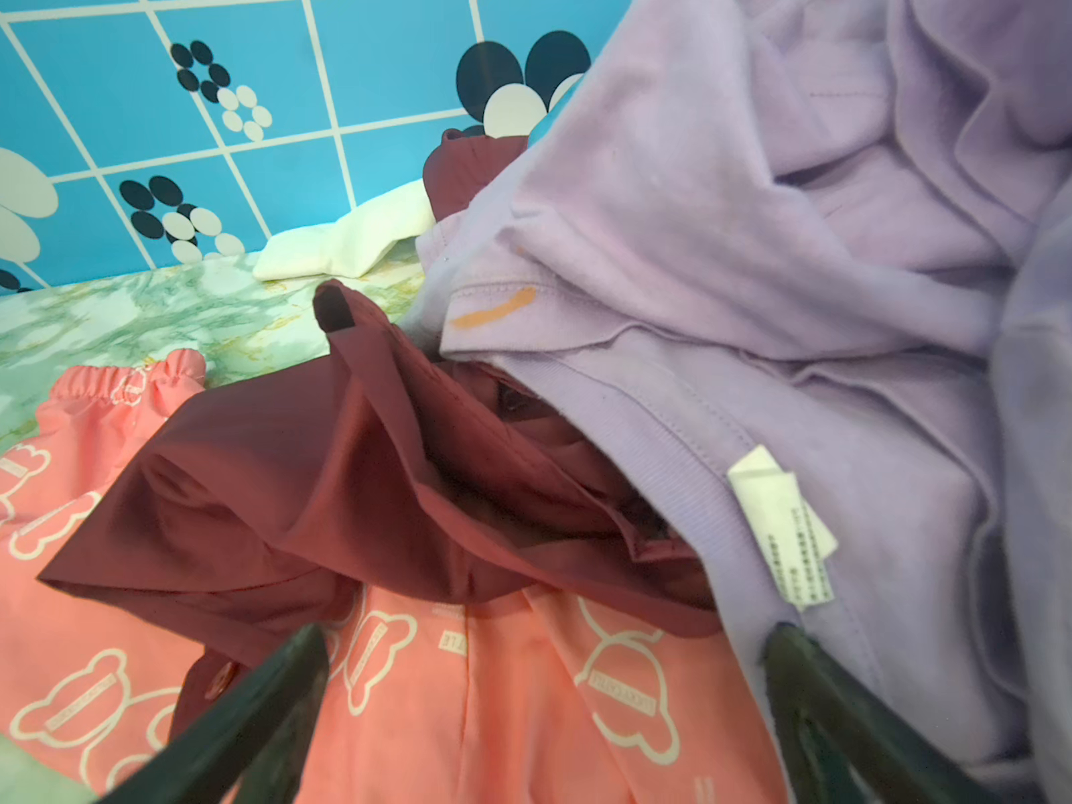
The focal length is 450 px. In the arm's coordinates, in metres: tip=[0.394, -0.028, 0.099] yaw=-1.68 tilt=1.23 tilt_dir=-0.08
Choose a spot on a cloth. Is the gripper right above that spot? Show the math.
Cloth: at (377, 467)
Going straight down, the gripper lands at: (557, 712)
Offset right in the picture ≈ -0.049 m
Offset up in the picture ≈ 0.050 m
Picture right, in the arm's axes = (cos(yaw), sin(yaw)) = (cos(-1.68), sin(-1.68)) = (-0.109, -0.994)
Picture up, in the arm's axes = (-sin(yaw), cos(yaw)) = (0.994, -0.109)
Move = offset right * picture right + offset up * picture up = -0.049 * (-0.109, -0.994) + 0.050 * (0.994, -0.109) = (0.055, 0.043) m
New position = tip + move = (0.394, -0.028) + (0.055, 0.043) = (0.449, 0.015) m
Length of the move = sqrt(0.055^2 + 0.043^2) = 0.070 m
Lined up (within 0.02 m)? 0.070 >= 0.02, so no
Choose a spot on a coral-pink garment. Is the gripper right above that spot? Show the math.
Coral-pink garment: at (64, 671)
Going straight down, the gripper lands at: (557, 712)
Offset right in the picture ≈ -0.188 m
Offset up in the picture ≈ 0.020 m
Picture right, in the arm's axes = (cos(yaw), sin(yaw)) = (cos(-1.68), sin(-1.68)) = (-0.109, -0.994)
Picture up, in the arm's axes = (-sin(yaw), cos(yaw)) = (0.994, -0.109)
Move = offset right * picture right + offset up * picture up = -0.188 * (-0.109, -0.994) + 0.020 * (0.994, -0.109) = (0.040, 0.185) m
New position = tip + move = (0.394, -0.028) + (0.040, 0.185) = (0.434, 0.157) m
Length of the move = sqrt(0.040^2 + 0.185^2) = 0.189 m
Lined up (within 0.02 m)? 0.189 >= 0.02, so no
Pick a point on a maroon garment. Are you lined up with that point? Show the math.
Maroon garment: at (462, 165)
Going straight down, the gripper lands at: (557, 712)
Offset right in the picture ≈ -0.052 m
Offset up in the picture ≈ 0.294 m
Picture right, in the arm's axes = (cos(yaw), sin(yaw)) = (cos(-1.68), sin(-1.68)) = (-0.109, -0.994)
Picture up, in the arm's axes = (-sin(yaw), cos(yaw)) = (0.994, -0.109)
Move = offset right * picture right + offset up * picture up = -0.052 * (-0.109, -0.994) + 0.294 * (0.994, -0.109) = (0.298, 0.020) m
New position = tip + move = (0.394, -0.028) + (0.298, 0.020) = (0.692, -0.008) m
Length of the move = sqrt(0.298^2 + 0.020^2) = 0.299 m
Lined up (within 0.02 m)? 0.299 >= 0.02, so no
